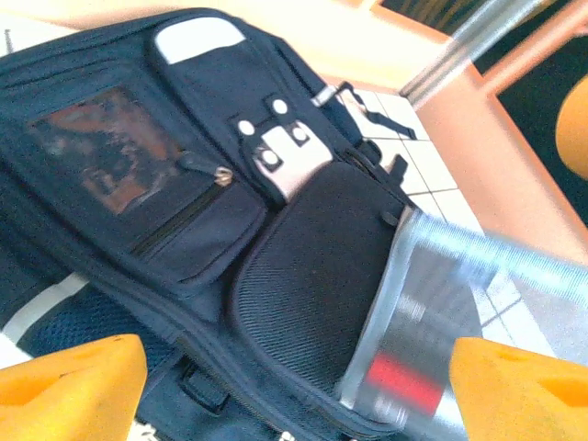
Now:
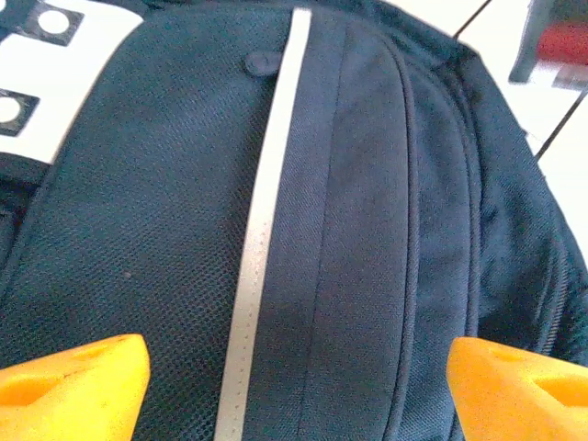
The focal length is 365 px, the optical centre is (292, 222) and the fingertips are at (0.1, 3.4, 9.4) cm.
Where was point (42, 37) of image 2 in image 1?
[292, 137]
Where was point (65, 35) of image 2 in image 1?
[301, 142]
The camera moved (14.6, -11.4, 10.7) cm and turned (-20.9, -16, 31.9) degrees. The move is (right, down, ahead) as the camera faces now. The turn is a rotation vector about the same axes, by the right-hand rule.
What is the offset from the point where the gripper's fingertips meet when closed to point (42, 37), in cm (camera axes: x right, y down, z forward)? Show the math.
Same point in image 1: (292, 137)
Lens distortion: small
Without the rotation = (292, 137) rotated by (20.9, 16, -31.9) degrees = (304, -36)
Disparity in x = 304 − 42 = 262 px
Pixels from centre = 304 − 292 = 12 px
Depth = (focal length × move right − pixels from centre × move ahead) / disparity = (365 × 14.6 − 12 × 10.7) / 262 = (5329 − 128.4) / 262 = 5200.6 / 262 = 19.8 cm
Right of the camera ≈ -13.7 cm
Down from the camera ≈ -10.2 cm
From the fingertips = (right, down, depth) − fingertips = (-13.7, -10.2, 19.8) − (0.1, 3.4, 9.4) = (-13.8, -13.6, 10.4) cm
If I closed now, would that point be between the fingertips? no
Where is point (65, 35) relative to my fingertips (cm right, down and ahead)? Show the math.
Same point in image 1: (301, 142)
Lens distortion: small
Without the rotation = (301, 142) rotated by (20.9, 16, -31.9) degrees = (317, -37)
Disparity in x = 317 − 65 = 252 px
Pixels from centre = 317 − 292 = 25 px
Depth = (focal length × move right − pixels from centre × move ahead) / disparity = (365 × 14.6 − 25 × 10.7) / 252 = (5329 − 267.5) / 252 = 5061.5 / 252 = 20.1 cm
Right of the camera ≈ -12.7 cm
Down from the camera ≈ -10.5 cm
From the fingertips = (right, down, depth) − fingertips = (-12.7, -10.5, 20.1) − (0.1, 3.4, 9.4) = (-12.8, -13.9, 10.7) cm
If I closed now, would that point be between the fingertips? no
